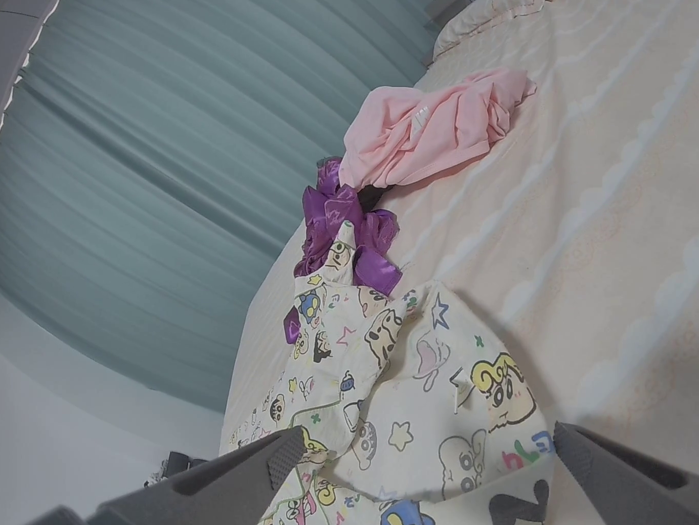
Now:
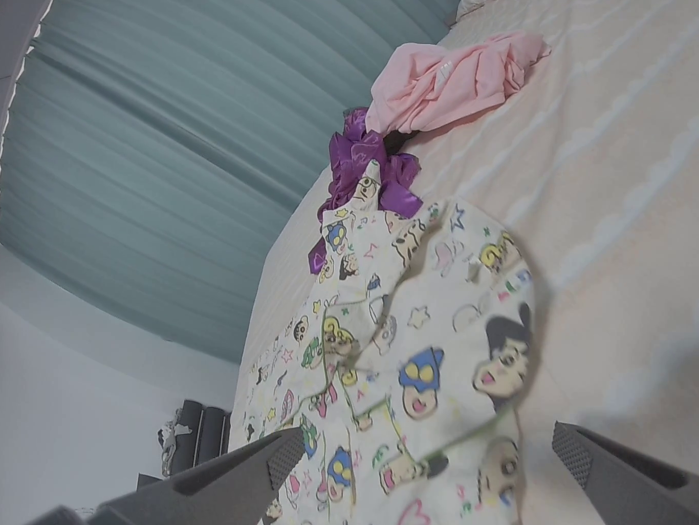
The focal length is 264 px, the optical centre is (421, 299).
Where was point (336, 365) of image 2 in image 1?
[312, 475]
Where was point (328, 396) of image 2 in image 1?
[307, 504]
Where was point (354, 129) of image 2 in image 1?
[328, 182]
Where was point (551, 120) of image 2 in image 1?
[549, 175]
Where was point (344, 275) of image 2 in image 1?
[318, 356]
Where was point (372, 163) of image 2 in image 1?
[345, 224]
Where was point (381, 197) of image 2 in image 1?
[356, 265]
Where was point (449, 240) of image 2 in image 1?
[432, 339]
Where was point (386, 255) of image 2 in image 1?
[359, 349]
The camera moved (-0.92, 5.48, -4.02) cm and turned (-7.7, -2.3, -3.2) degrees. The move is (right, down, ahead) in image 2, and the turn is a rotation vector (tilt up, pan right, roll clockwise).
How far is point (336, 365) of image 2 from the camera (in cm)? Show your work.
Same point in image 1: (312, 475)
Lens distortion: too large to triangulate
Depth by eye ≈ 26.6 cm
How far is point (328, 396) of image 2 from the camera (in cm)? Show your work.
Same point in image 1: (307, 504)
Lens distortion: too large to triangulate
Depth by eye ≈ 27.1 cm
